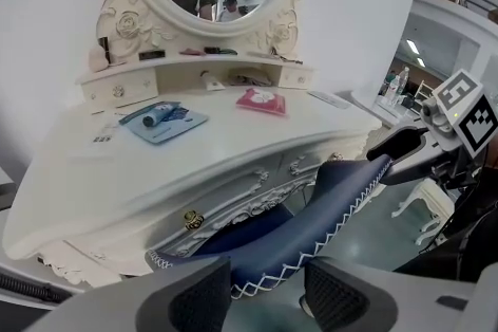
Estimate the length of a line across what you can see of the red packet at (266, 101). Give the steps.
Actual size ≈ 9.8 cm
Opposite edges: (241, 97), (285, 105)
Apparent size = √((285 − 241)² + (105 − 97)²) = 45 px
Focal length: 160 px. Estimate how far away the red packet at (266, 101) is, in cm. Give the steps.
Depth = focal length × actual size ÷ apparent size = 160 × 9.8 ÷ 45 = 34.8 cm
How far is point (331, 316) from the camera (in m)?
0.063
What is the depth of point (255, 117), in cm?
30.5
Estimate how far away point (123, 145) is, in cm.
18.8
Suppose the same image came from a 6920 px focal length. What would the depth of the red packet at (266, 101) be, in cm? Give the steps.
Depth = focal length × actual size ÷ apparent size = 6920 × 9.8 ÷ 45 = 1507.0 cm
